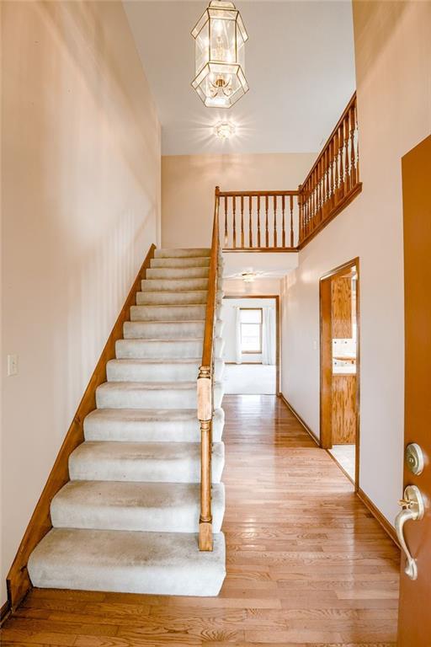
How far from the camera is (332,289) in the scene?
14.2ft

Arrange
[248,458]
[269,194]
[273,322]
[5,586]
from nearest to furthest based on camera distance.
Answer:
[5,586] < [248,458] < [269,194] < [273,322]

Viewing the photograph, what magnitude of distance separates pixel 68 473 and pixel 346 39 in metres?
5.50

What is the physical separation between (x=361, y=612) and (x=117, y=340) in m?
2.75

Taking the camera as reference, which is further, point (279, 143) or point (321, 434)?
point (279, 143)

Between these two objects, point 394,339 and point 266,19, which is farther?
point 266,19

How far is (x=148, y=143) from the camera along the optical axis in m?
4.93

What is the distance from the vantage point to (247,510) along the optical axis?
2.72m

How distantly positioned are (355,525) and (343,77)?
550 centimetres

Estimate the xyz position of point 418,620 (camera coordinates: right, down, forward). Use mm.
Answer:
(537, 784, 896)

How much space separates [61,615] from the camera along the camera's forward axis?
1738 mm

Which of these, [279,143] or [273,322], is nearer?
[279,143]

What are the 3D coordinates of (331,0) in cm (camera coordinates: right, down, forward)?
(123, -344, 362)

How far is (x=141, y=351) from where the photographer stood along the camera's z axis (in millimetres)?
3369

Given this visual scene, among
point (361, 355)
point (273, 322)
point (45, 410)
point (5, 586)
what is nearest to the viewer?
point (5, 586)

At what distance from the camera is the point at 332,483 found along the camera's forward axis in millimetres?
3189

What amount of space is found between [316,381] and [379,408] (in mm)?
1807

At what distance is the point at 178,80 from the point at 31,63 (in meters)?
3.49

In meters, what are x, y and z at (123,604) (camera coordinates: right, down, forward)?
(-0.49, 1.49, 1.80)

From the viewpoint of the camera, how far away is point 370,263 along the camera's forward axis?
2.70 metres

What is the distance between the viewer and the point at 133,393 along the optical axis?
289 cm

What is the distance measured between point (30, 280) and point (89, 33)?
236cm

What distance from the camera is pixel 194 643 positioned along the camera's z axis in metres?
1.58
